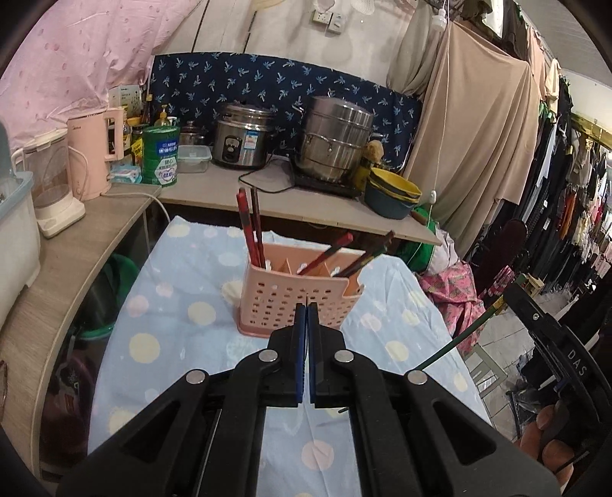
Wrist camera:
### How far back from the lens is the spot at pixel (459, 83)? [centimeters] Answer in JSON.
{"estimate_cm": 81.6}

### Can you estimate how far the spot at pixel (354, 377) is from the spot at pixel (120, 267)? [centimeters] Answer in JSON.
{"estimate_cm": 79.8}

### Do you think the spot at pixel (262, 56) or the spot at pixel (345, 305) is closer to the camera? Answer in JSON.
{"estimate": "spot at pixel (345, 305)"}

